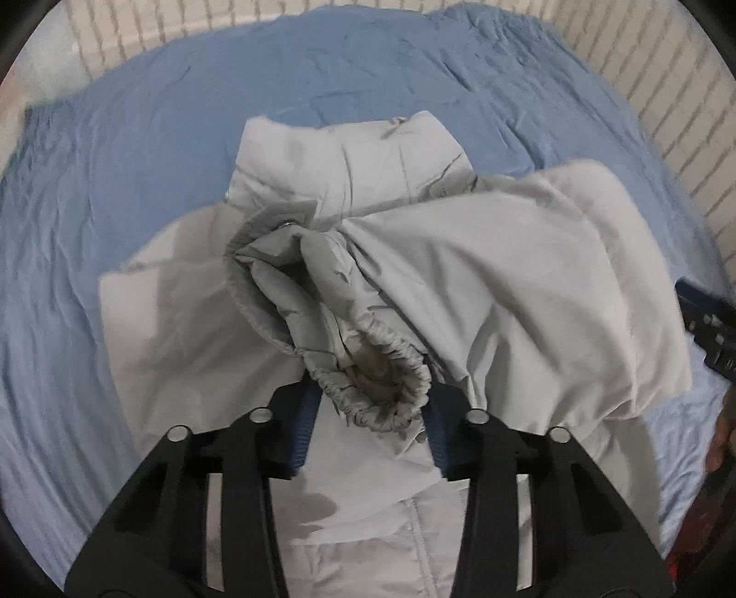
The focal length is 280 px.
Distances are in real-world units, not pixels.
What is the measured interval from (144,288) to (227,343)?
3.59 inches

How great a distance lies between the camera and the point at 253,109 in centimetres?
33.4

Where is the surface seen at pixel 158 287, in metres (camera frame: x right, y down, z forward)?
(-0.165, -0.006, 0.180)

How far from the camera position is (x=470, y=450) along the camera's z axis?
6.5 cm

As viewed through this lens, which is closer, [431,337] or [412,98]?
[431,337]

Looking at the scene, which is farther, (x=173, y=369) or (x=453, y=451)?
(x=173, y=369)

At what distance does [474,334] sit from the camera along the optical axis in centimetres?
14.9

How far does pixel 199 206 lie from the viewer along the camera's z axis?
0.866 ft

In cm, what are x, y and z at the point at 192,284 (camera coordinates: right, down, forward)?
(-13.2, -0.8, 18.5)

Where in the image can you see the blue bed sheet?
(138,161)

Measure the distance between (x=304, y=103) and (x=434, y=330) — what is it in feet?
1.276

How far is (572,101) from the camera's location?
47.5 centimetres

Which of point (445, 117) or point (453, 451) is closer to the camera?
point (453, 451)

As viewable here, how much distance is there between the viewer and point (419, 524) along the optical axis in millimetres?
155

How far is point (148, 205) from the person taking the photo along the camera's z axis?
25.7cm

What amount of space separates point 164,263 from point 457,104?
0.477 m

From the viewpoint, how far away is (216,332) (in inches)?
7.02

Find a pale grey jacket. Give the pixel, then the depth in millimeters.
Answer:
[506,285], 149 millimeters

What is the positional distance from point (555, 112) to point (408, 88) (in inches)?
14.74
